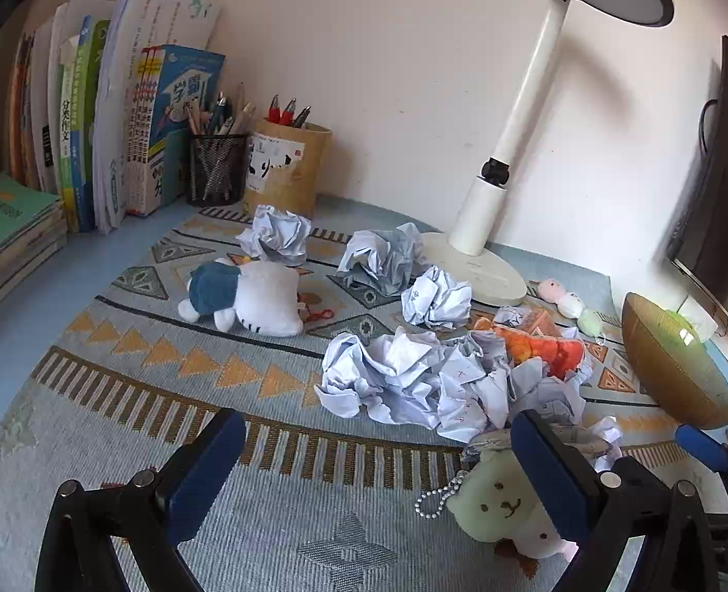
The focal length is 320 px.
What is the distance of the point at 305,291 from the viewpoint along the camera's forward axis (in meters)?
0.26

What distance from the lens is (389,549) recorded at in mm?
110

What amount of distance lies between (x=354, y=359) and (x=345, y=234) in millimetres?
251

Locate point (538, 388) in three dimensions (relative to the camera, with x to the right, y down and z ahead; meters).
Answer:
(0.105, 0.054, 0.165)

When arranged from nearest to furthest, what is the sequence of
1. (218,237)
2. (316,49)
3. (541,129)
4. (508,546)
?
(508,546)
(218,237)
(316,49)
(541,129)

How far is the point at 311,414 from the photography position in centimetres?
16.6

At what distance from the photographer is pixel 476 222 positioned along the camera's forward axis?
1.233 feet

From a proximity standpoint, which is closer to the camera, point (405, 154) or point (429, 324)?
point (429, 324)

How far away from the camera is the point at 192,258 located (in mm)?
261

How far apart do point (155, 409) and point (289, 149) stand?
0.929ft

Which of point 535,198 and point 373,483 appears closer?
point 373,483

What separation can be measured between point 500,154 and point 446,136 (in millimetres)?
88

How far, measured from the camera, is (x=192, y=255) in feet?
0.87

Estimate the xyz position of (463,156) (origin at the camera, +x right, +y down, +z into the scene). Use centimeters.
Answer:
(13.7, -19.9, 40.2)

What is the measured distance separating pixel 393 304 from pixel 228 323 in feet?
0.48

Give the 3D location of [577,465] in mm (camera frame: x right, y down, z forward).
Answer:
(58, 45, 63)

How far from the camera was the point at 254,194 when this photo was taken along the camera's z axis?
0.34 meters

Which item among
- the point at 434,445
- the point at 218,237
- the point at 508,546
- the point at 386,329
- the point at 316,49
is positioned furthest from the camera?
the point at 316,49

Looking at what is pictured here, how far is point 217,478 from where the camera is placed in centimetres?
7.6

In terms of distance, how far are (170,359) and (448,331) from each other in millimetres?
217

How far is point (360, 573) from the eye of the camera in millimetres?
98
